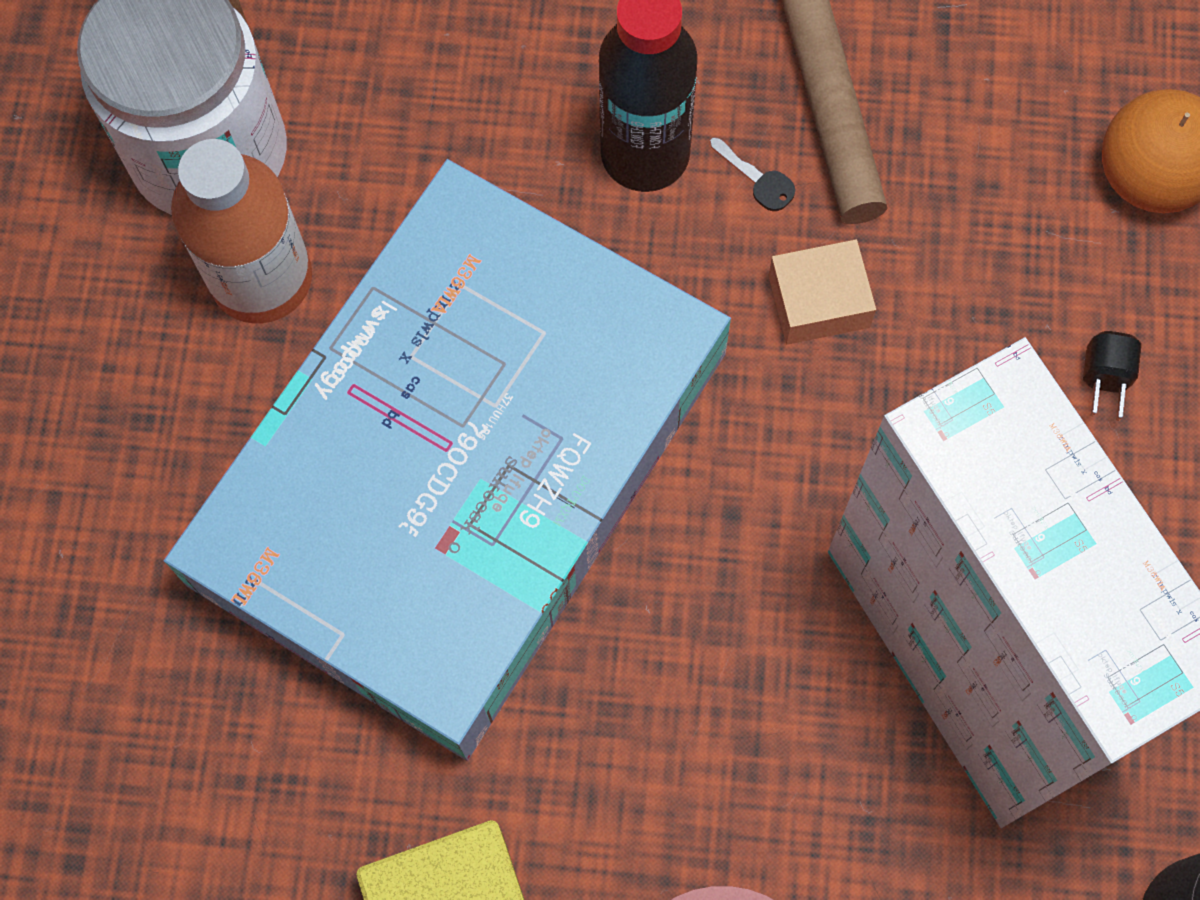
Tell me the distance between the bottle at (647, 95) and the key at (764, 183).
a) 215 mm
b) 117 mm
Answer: b
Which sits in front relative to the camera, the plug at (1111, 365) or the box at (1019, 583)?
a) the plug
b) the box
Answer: b
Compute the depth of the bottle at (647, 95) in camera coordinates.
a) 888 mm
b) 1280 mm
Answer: a
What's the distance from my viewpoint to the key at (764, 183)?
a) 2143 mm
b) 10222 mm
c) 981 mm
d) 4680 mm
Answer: c
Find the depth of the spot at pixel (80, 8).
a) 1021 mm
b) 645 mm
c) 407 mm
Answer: a
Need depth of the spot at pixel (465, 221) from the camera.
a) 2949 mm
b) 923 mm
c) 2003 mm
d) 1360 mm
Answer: b
